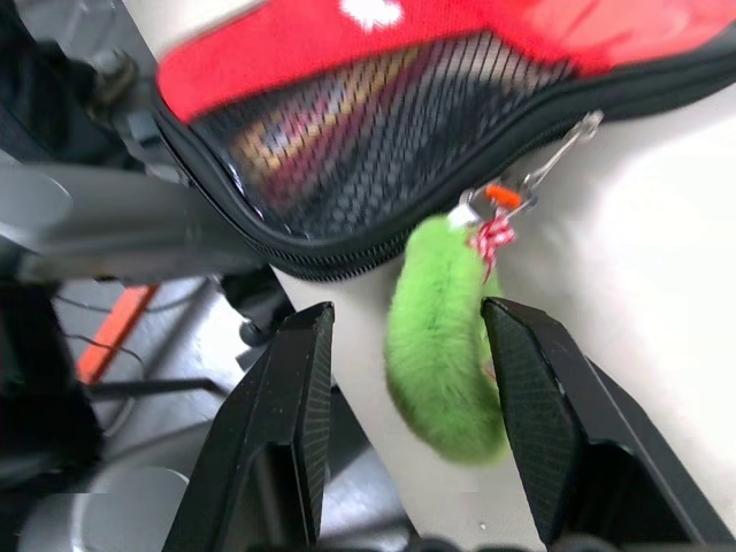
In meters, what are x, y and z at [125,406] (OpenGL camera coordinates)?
(-0.537, -0.298, -1.024)

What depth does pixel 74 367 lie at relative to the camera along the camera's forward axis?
0.301m

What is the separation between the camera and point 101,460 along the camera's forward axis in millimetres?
277

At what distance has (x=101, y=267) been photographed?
1.233ft

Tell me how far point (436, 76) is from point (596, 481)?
0.122 m

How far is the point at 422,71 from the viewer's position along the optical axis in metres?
0.145

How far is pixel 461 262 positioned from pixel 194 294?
1036 millimetres

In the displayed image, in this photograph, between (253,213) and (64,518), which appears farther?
(64,518)

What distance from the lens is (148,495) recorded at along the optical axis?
0.839 ft

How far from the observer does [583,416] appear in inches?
2.44

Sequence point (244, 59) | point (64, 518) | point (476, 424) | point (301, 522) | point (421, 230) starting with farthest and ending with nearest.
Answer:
point (64, 518), point (244, 59), point (421, 230), point (476, 424), point (301, 522)

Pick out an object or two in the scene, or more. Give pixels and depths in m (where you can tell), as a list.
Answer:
- mesh pocket (380, 115)
- small green fuzzy charm (443, 346): 0.091 m

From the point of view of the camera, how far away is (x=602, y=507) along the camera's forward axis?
6.3cm

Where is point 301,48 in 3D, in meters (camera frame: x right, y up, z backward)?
(-0.021, 0.081, -0.160)

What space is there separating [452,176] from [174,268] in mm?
389

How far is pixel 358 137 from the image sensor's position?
14.3 centimetres

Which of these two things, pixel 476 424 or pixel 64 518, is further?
pixel 64 518

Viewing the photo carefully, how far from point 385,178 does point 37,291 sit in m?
0.275
